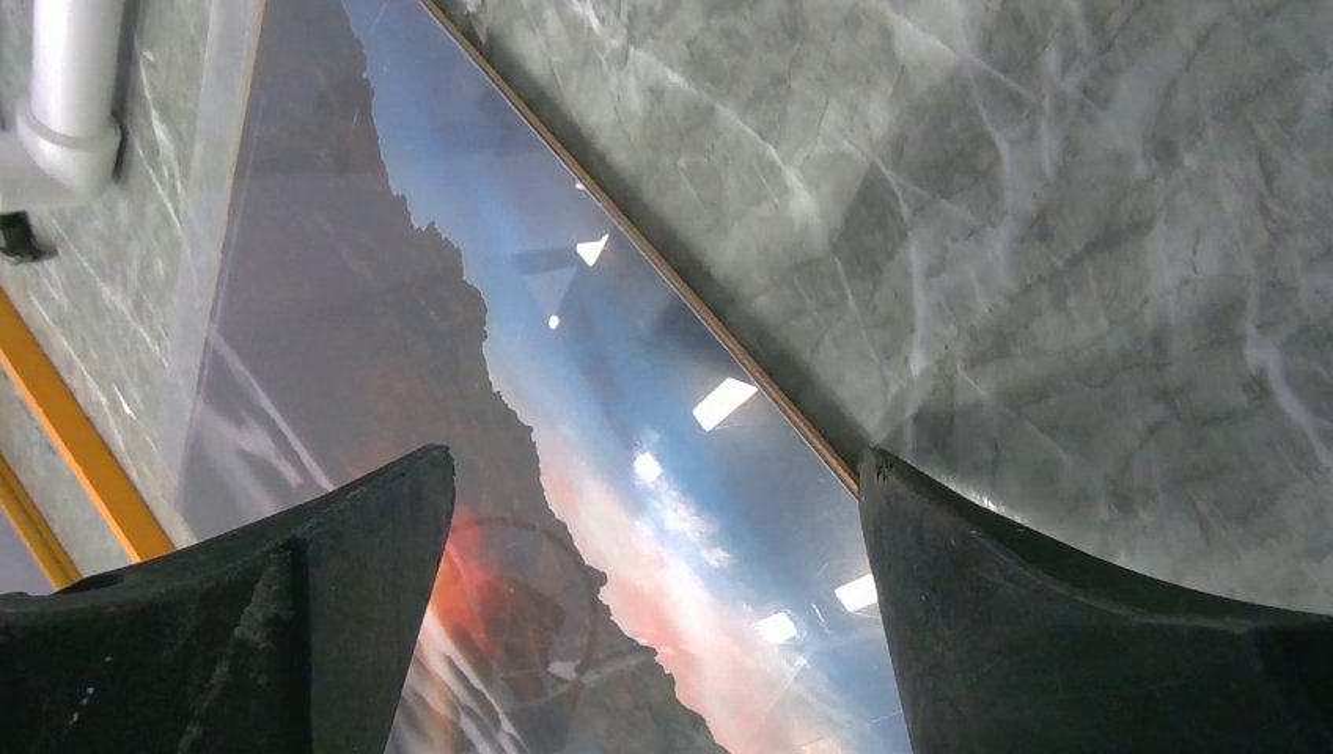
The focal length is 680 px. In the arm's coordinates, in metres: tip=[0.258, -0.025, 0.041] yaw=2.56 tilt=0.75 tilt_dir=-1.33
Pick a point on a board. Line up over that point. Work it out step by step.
Board: at (451, 307)
Where the gripper would land: (726, 409)
Offset right in the picture ≈ -0.100 m
Offset up in the picture ≈ 0.011 m
Picture right, in the arm's axes = (cos(yaw), sin(yaw)) = (cos(2.56), sin(2.56)) = (-0.836, 0.549)
Picture up, in the arm's axes = (-sin(yaw), cos(yaw)) = (-0.549, -0.836)
Move = offset right × picture right + offset up × picture up = -0.100 × (-0.836, 0.549) + 0.011 × (-0.549, -0.836) = (0.078, -0.064) m
Goal = tip + move = (0.258, -0.025) + (0.078, -0.064) = (0.336, -0.089) m
Length of the move = √(0.078² + (-0.064)²) = 0.101 m
Lined up to begin with (within 0.02 m)? 0.101 ≥ 0.02, so no
